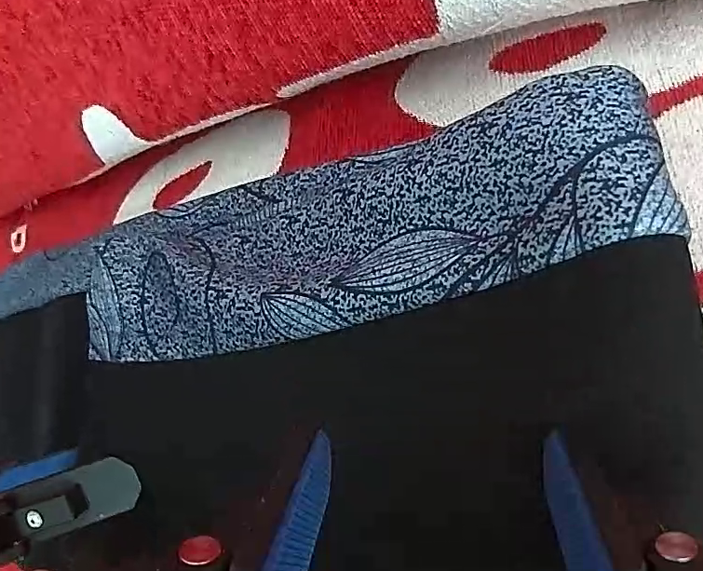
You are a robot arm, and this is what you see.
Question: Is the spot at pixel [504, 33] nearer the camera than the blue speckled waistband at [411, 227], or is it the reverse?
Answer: The blue speckled waistband at [411, 227]

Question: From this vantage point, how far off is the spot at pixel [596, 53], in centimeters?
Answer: 19.0cm

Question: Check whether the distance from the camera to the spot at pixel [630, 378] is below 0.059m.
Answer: No

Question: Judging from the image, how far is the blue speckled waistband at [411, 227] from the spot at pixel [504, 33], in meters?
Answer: 0.110m

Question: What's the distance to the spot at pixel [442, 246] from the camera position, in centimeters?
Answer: 15.5cm

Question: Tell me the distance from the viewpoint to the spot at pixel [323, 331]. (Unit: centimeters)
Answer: 17.1cm

